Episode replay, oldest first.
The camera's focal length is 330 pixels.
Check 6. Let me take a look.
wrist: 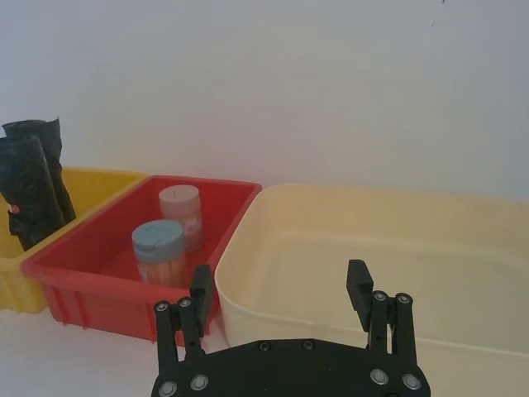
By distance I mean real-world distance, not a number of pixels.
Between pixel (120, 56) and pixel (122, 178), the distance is 18.8 cm.
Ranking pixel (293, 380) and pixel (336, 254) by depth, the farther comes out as pixel (336, 254).
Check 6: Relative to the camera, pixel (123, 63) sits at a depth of 50.0 cm.
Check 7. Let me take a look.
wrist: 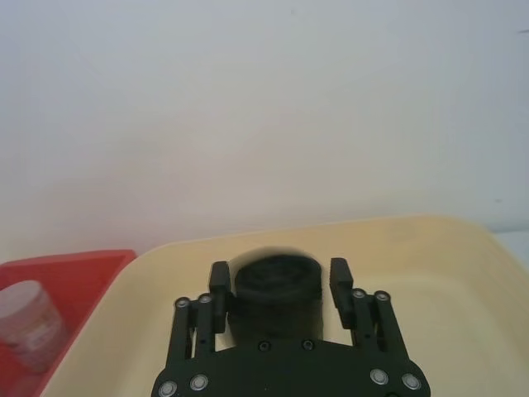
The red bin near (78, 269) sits 37.3 cm from the camera.
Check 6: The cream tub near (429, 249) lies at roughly 42.8 cm from the camera.
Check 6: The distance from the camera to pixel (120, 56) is 49.6 cm.
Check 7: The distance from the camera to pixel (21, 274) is 37.5 cm.
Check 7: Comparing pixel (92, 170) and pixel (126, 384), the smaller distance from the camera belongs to pixel (126, 384).
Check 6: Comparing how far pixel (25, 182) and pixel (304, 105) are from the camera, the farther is pixel (304, 105).
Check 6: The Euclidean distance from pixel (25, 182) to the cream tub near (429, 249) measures 48.4 cm.
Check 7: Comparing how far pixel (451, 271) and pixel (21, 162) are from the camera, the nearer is pixel (451, 271).
